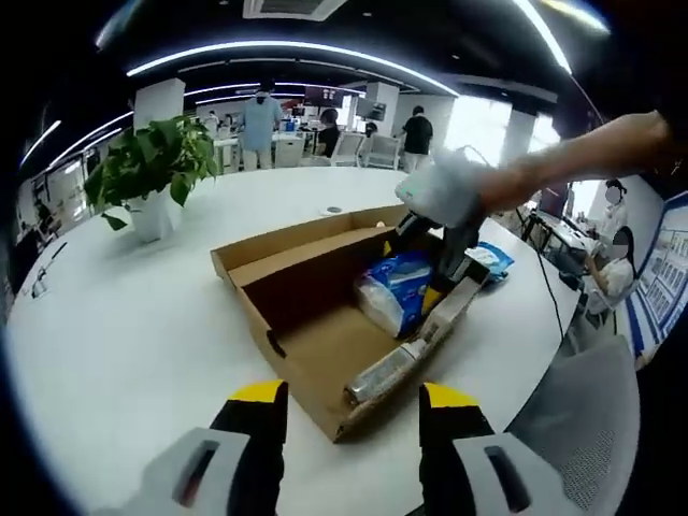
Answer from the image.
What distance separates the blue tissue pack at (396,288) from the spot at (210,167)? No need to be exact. 520 mm
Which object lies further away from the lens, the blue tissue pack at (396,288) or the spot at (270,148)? the spot at (270,148)
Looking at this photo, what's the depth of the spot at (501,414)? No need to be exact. 203 mm
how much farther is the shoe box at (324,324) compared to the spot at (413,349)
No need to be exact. 47 mm
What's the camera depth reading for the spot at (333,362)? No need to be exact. 244 mm
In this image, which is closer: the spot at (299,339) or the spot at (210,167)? the spot at (299,339)
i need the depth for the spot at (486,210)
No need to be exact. 204 mm
